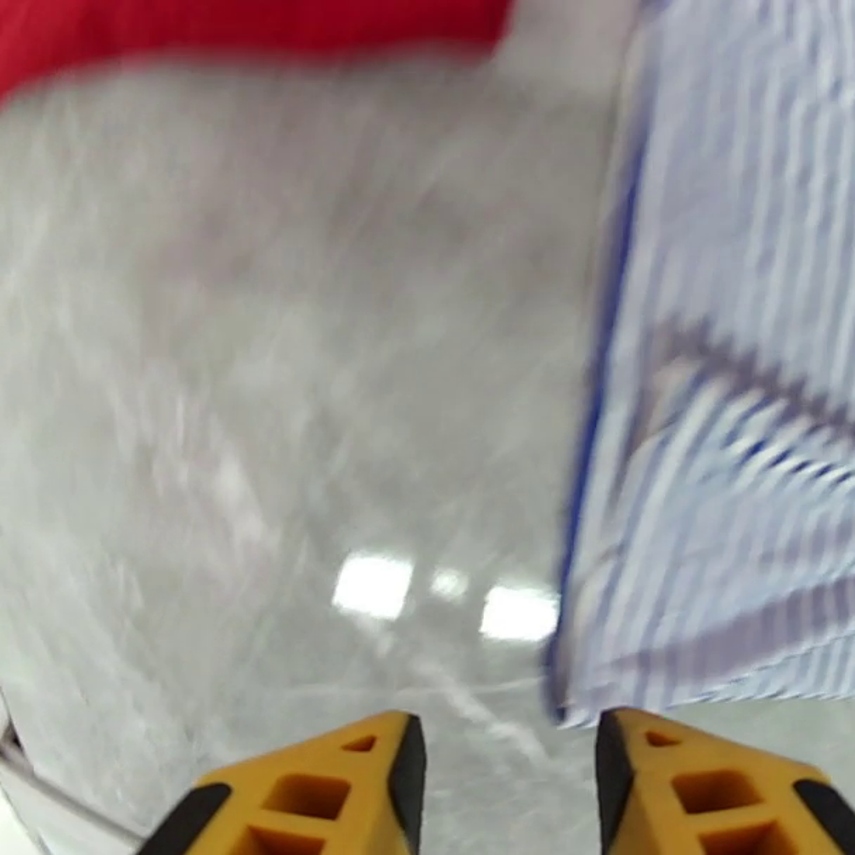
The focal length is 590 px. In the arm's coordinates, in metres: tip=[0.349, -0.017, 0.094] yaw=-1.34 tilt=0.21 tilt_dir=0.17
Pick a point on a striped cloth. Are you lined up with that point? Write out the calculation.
Striped cloth: at (836, 491)
Where the gripper would land: (517, 526)
Error right in the picture ≈ 0.107 m
Error up in the picture ≈ 0.008 m
Picture right, in the arm's axes = (cos(yaw), sin(yaw)) = (cos(-1.34), sin(-1.34)) = (0.229, -0.973)
Picture up, in the arm's axes = (-sin(yaw), cos(yaw)) = (0.973, 0.229)
Move = error right * picture right + error up * picture up = 0.107 * (0.229, -0.973) + 0.008 * (0.973, 0.229) = (0.032, -0.102) m
Target = tip + move = (0.349, -0.017) + (0.032, -0.102) = (0.381, -0.119) m
Length of the move = sqrt(0.032^2 + (-0.102)^2) = 0.107 m
Lined up (within 0.02 m)? 0.107 >= 0.02, so no
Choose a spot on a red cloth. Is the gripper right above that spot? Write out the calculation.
Red cloth: at (288, 34)
Where the gripper would land: (517, 526)
Error right in the picture ≈ -0.067 m
Error up in the picture ≈ 0.150 m
Picture right, in the arm's axes = (cos(yaw), sin(yaw)) = (cos(-1.34), sin(-1.34)) = (0.229, -0.973)
Picture up, in the arm's axes = (-sin(yaw), cos(yaw)) = (0.973, 0.229)
Move = error right * picture right + error up * picture up = -0.067 * (0.229, -0.973) + 0.150 * (0.973, 0.229) = (0.131, 0.100) m
Target = tip + move = (0.349, -0.017) + (0.131, 0.100) = (0.480, 0.083) m
Length of the move = sqrt(0.131^2 + 0.100^2) = 0.165 m
Lined up (within 0.02 m)? 0.165 >= 0.02, so no
